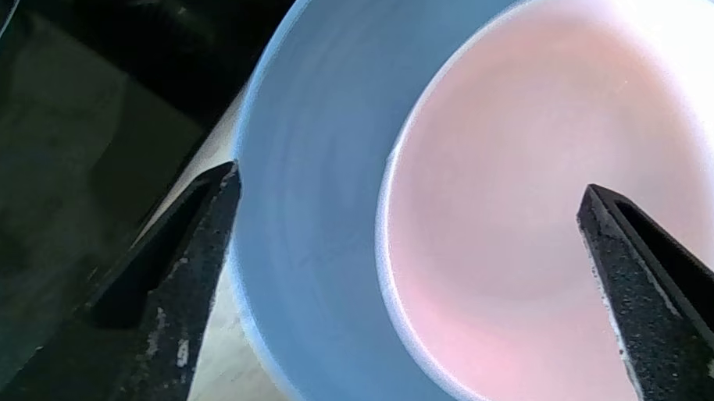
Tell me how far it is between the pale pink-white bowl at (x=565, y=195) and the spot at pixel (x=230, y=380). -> Roughly 130 mm
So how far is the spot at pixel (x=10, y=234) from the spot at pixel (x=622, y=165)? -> Roughly 197 mm
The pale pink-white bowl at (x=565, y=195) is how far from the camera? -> Roughly 176 mm
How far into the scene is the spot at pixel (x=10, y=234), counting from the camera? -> Roughly 150 mm
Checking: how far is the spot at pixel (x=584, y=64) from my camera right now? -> Roughly 169 mm
